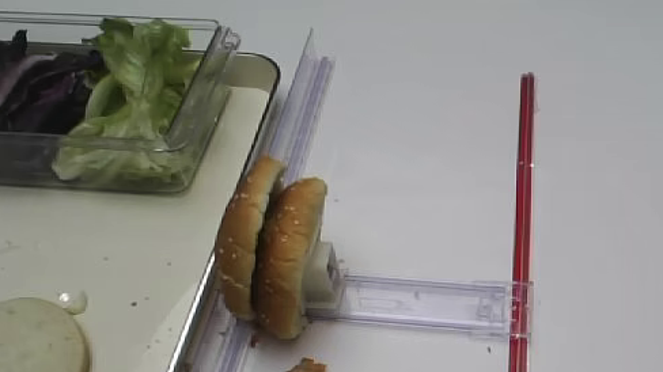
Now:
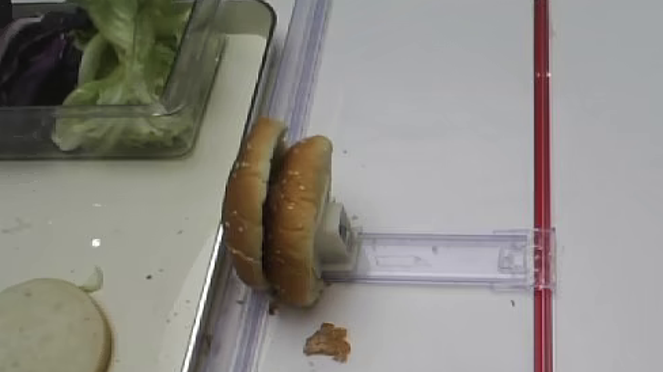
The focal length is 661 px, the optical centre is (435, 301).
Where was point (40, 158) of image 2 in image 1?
[37, 185]
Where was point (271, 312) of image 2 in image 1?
[252, 345]
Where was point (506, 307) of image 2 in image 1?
[482, 353]
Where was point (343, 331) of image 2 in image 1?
[322, 367]
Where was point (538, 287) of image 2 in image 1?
[515, 336]
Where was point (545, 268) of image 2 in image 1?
[522, 318]
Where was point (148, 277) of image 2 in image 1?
[133, 304]
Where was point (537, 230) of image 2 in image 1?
[515, 283]
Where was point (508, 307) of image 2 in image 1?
[485, 353]
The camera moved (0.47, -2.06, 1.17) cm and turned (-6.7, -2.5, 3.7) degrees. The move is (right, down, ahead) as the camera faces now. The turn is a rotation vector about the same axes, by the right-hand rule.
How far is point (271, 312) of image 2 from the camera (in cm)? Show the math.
Match in image 1: (252, 345)
Lens distortion: small
With the camera's turn undone = (252, 345) rotated by (6.7, 2.5, -3.7) degrees = (284, 278)
Parallax in y = 278 − 312 = -34 px
Pixels from centre = 278 − 301 = -23 px
Depth = (focal length × move down − pixels from centre × move ahead) / parallax = (661 × (-2.06) − (-23) × 1.17) / (-34) = (-1361.66 − (-26.91)) / (-34) = -1334.75 / (-34) = 39.3 cm
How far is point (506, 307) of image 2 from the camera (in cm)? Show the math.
Match in image 1: (482, 353)
Lens distortion: small
With the camera's turn undone = (482, 353) rotated by (6.7, 2.5, -3.7) degrees = (512, 272)
Parallax in y = 272 − 307 = -35 px
Pixels from centre = 272 − 301 = -29 px
Depth = (focal length × move down − pixels from centre × move ahead) / parallax = (661 × (-2.06) − (-29) × 1.17) / (-35) = (-1361.66 − (-33.93)) / (-35) = -1327.73 / (-35) = 37.9 cm
